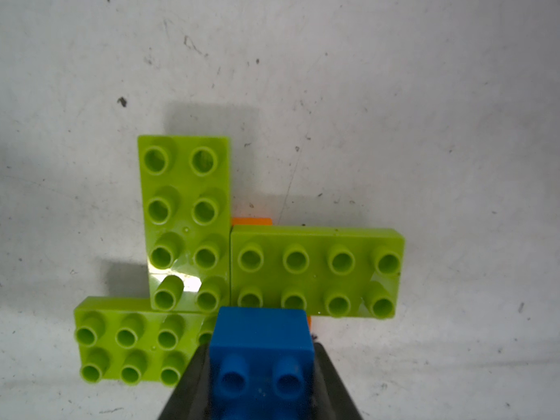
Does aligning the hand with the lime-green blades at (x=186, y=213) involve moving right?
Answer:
no
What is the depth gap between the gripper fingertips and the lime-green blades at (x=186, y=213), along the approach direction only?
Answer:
0.9 in
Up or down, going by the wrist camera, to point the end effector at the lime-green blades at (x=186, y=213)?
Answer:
up
